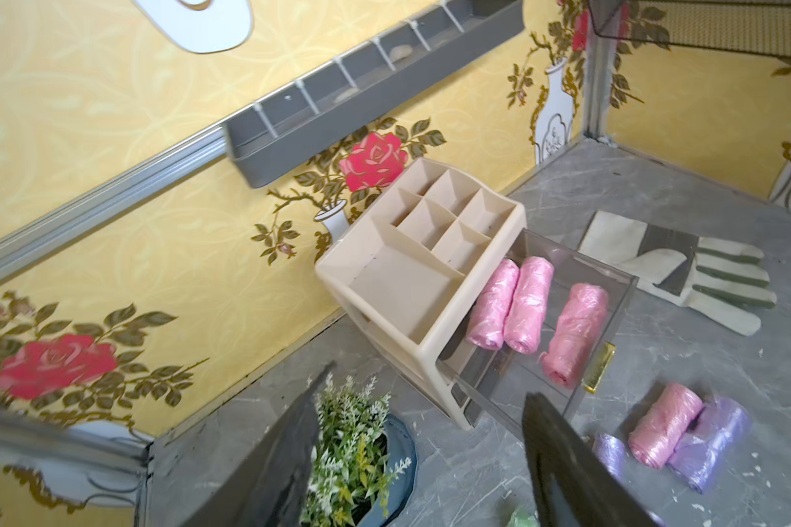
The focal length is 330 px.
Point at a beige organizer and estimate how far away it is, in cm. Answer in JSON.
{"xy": [406, 269], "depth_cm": 39.7}
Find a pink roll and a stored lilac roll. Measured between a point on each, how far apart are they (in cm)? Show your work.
Pink roll: at (530, 300), depth: about 36.4 cm
Stored lilac roll: at (725, 422), depth: about 37.4 cm
Gap across the image: about 26.4 cm
Depth gap = 37.4 - 36.4 = 1.0 cm
Distance = sqrt(gap across the image^2 + depth gap^2) = sqrt(26.4^2 + 1.0^2) = 26.4 cm
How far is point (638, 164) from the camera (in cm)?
70.5
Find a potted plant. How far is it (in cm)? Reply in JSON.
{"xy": [360, 485], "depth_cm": 33.6}
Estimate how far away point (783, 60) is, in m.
0.504
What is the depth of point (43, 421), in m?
0.499
